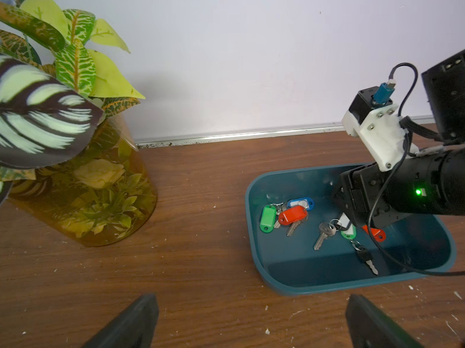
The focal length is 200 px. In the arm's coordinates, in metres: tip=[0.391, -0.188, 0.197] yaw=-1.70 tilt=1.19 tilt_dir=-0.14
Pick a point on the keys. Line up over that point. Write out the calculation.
Keys: at (291, 215)
Going straight down, the gripper lands at: (243, 342)
Offset right in the image ≈ 0.077 m
Offset up in the image ≈ 0.155 m
Image right, in the arm's axes = (cos(yaw), sin(yaw)) = (cos(-1.70), sin(-1.70)) = (-0.129, -0.992)
Image up, in the arm's axes = (-sin(yaw), cos(yaw)) = (0.992, -0.129)
Move = offset right × image right + offset up × image up = 0.077 × (-0.129, -0.992) + 0.155 × (0.992, -0.129) = (0.144, -0.096) m
Target = tip + move = (0.391, -0.188) + (0.144, -0.096) = (0.535, -0.284) m
Distance to move = √(0.144² + (-0.096)²) = 0.173 m
Lined up before the move (within 0.02 m)? 0.173 ≥ 0.02, so no
